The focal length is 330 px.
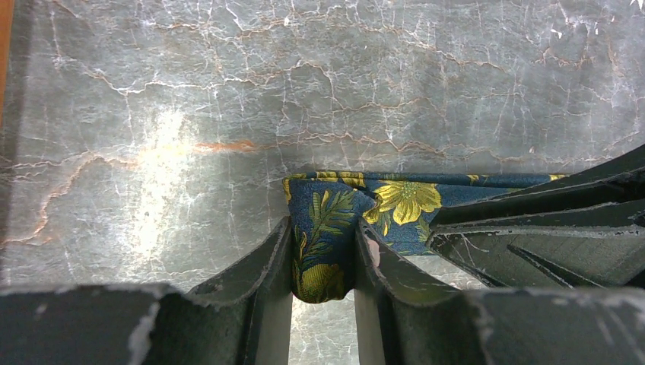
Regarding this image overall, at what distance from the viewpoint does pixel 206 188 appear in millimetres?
164

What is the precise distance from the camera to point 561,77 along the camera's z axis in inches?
8.44

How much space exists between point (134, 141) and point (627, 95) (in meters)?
0.318

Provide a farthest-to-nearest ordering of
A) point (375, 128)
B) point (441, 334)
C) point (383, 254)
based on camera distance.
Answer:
1. point (375, 128)
2. point (383, 254)
3. point (441, 334)

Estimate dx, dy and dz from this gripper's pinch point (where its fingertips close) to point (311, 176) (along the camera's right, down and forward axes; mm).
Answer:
(-7, -23, 27)

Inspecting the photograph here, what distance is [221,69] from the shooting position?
0.157 m

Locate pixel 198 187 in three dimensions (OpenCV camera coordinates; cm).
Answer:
(-6.4, 0.2, 16.2)

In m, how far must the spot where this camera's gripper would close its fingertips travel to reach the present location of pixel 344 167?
0.044

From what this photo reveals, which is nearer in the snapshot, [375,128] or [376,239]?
[376,239]

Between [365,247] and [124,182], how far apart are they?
119 millimetres

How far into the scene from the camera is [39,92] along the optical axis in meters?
0.138

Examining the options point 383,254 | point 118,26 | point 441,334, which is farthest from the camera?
point 118,26

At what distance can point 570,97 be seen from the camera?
8.62 inches

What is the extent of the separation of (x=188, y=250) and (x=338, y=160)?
9.1 centimetres

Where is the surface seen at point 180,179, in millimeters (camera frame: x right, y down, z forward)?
(-72, -2, 159)

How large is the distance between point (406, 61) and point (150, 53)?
12.9 centimetres

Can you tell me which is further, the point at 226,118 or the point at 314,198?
the point at 226,118

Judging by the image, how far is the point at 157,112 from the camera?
0.152 metres

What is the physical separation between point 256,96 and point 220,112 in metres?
0.019

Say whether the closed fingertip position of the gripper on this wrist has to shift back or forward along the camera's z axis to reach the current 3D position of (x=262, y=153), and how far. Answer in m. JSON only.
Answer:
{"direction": "forward", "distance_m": 0.019}

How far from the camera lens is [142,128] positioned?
0.151 metres

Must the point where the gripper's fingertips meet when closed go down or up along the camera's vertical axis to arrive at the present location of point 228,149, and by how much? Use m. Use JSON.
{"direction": "up", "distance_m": 0.035}

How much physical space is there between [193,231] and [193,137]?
47 mm

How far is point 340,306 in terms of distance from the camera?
195mm

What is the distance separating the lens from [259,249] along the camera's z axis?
105 millimetres

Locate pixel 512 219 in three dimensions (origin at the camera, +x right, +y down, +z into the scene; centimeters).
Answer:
(7.7, 1.5, 13.7)
